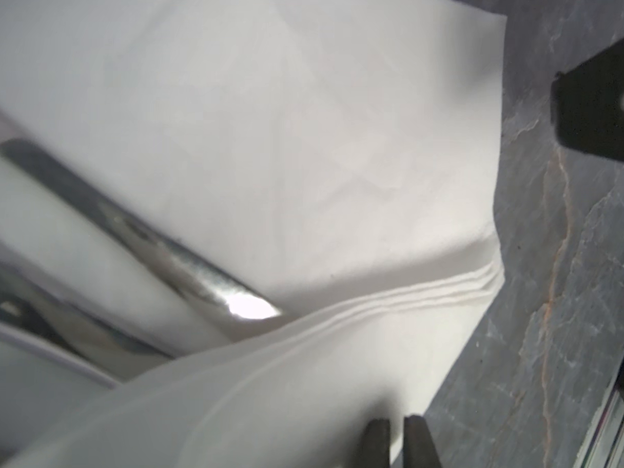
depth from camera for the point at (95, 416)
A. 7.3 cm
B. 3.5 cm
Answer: A. 7.3 cm
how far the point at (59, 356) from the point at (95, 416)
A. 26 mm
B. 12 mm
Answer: B. 12 mm
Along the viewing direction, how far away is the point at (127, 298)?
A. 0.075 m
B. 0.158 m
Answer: A. 0.075 m
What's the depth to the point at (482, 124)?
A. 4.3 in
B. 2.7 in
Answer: A. 4.3 in
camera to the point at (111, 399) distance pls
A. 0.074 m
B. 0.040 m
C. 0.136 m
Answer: A. 0.074 m
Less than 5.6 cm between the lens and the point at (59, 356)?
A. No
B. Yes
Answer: A. No
